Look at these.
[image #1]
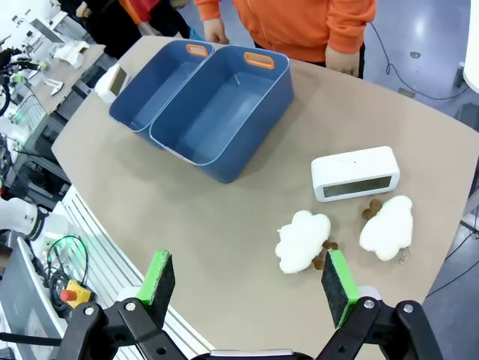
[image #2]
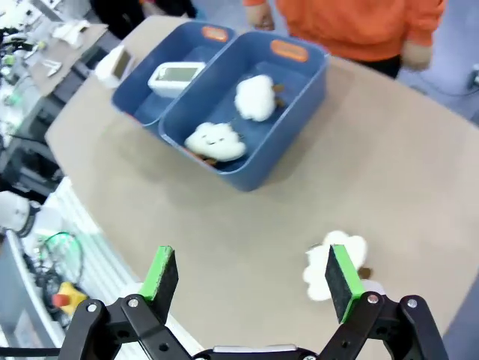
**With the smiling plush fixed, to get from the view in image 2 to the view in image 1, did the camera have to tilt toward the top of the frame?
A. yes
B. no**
A

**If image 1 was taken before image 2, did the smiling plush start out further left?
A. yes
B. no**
B

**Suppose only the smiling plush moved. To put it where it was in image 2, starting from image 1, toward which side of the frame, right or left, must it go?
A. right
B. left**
B

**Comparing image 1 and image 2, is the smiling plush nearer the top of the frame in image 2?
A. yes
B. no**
A

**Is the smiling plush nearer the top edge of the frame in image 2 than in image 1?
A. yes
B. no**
A

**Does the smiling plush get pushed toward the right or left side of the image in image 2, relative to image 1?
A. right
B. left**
B

